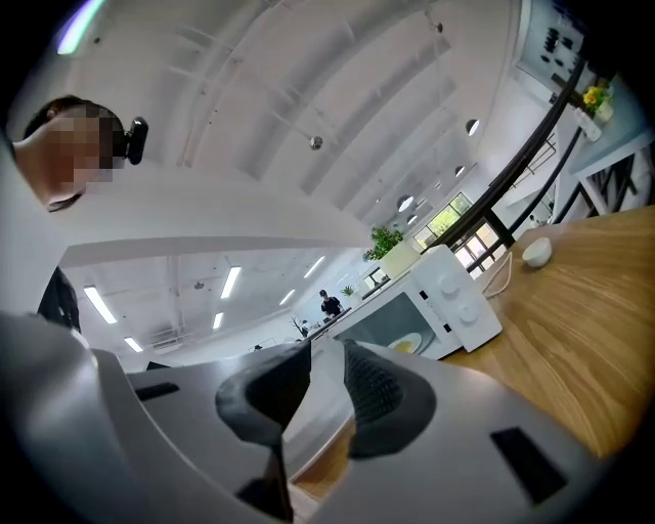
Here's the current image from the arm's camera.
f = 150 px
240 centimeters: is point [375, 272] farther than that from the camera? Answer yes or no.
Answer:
yes
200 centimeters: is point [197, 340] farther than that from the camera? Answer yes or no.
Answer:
yes
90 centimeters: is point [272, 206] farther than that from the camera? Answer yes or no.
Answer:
yes
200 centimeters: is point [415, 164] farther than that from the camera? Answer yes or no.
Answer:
yes
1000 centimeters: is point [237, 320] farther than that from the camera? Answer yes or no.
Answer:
no
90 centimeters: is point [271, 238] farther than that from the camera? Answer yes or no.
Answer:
yes
